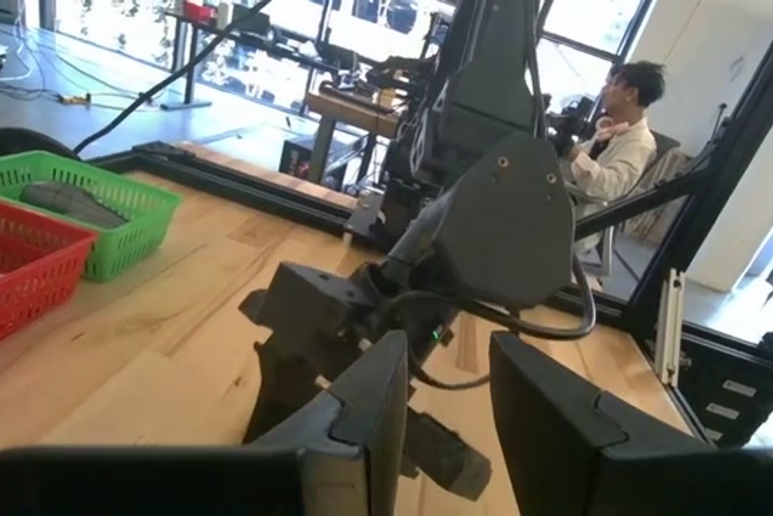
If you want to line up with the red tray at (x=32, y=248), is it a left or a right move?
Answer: Left.
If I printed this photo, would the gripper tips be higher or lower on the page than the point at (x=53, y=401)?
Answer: Higher.
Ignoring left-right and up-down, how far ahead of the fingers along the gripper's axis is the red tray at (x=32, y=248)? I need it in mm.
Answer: 244 millimetres.
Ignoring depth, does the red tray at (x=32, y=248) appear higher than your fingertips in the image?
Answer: Yes.
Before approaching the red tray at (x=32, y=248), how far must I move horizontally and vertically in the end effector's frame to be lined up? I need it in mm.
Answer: 309 millimetres to the left; 57 millimetres down.
